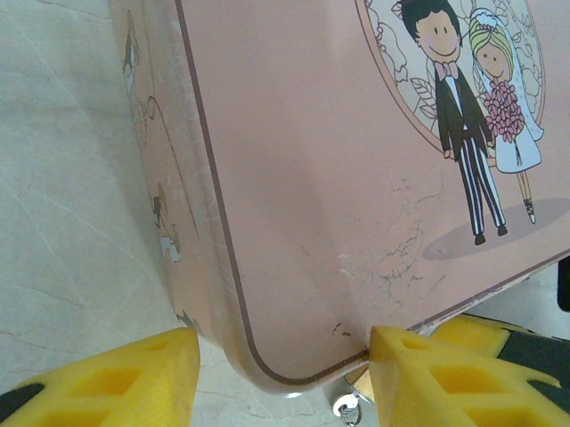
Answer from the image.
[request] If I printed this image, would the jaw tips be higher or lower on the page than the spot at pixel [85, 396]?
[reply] higher
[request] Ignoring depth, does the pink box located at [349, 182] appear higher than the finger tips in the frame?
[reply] yes
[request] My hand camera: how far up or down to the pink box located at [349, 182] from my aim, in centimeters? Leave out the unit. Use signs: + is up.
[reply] +3.8
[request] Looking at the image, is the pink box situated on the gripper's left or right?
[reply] right
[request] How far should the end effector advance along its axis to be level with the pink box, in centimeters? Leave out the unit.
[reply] 2.2
